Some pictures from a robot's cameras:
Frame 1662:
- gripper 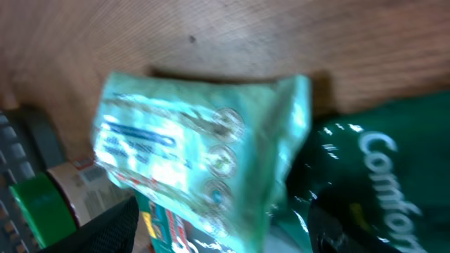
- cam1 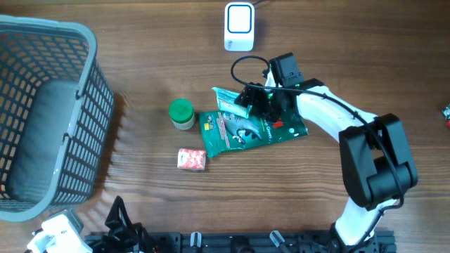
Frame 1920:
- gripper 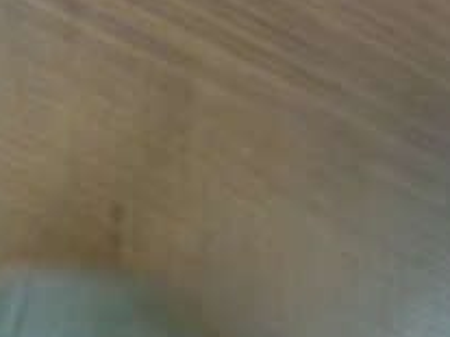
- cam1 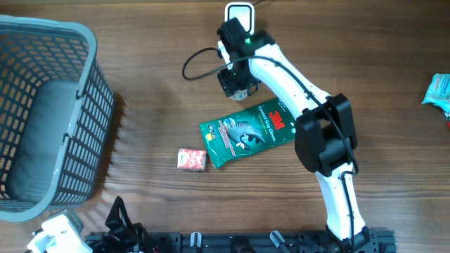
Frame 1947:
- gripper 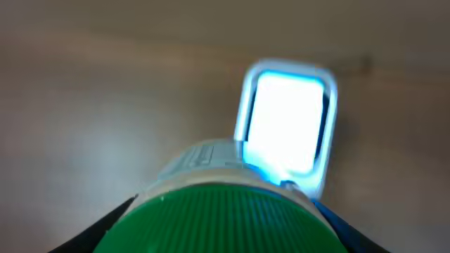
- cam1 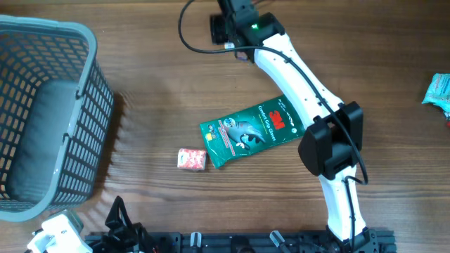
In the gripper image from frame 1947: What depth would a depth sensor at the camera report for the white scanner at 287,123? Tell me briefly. Roughly 214 millimeters from the viewpoint.
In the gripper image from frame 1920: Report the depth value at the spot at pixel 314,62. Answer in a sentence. It's 142 millimeters away.
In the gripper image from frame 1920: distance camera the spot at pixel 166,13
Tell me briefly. 135 millimeters from the camera.
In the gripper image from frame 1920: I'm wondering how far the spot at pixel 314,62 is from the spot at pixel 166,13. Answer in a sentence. The distance is about 29 millimeters.
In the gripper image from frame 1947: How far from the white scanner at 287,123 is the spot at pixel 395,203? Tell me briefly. roughly 166 millimeters
